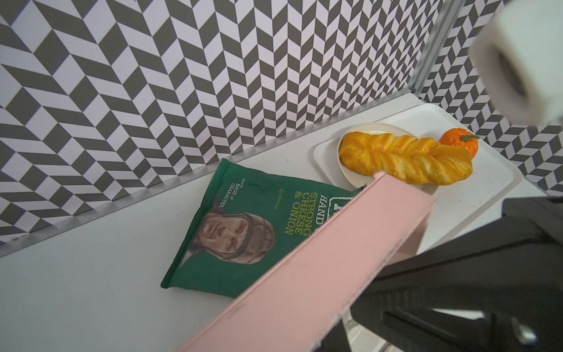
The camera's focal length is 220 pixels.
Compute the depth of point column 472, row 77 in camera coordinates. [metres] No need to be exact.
Looks like 0.50 metres.
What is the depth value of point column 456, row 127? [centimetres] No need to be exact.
Approximately 48 centimetres.
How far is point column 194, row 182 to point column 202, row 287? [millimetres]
I get 179 millimetres.
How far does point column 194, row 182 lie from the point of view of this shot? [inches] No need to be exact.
I'd say 16 inches.
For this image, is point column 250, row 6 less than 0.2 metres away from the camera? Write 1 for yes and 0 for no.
0
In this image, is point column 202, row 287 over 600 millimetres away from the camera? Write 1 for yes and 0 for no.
0
